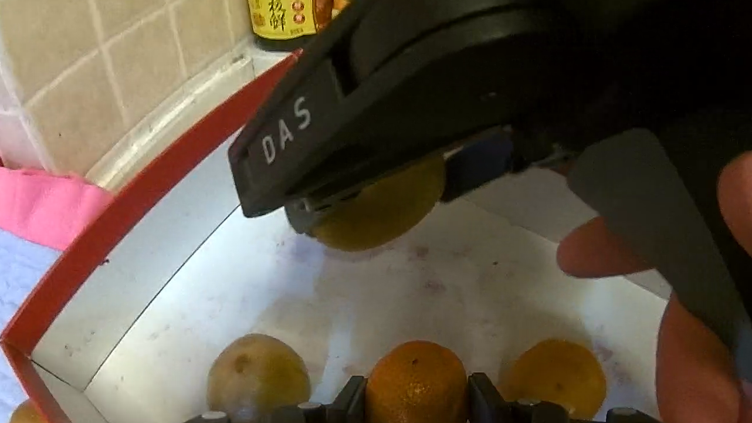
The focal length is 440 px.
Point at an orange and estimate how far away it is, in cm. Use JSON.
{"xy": [417, 389], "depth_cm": 12.1}
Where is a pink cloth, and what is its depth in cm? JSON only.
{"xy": [42, 209], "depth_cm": 21.4}
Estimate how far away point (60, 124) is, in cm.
20.6
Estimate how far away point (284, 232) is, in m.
0.271
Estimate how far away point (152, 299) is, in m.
0.207
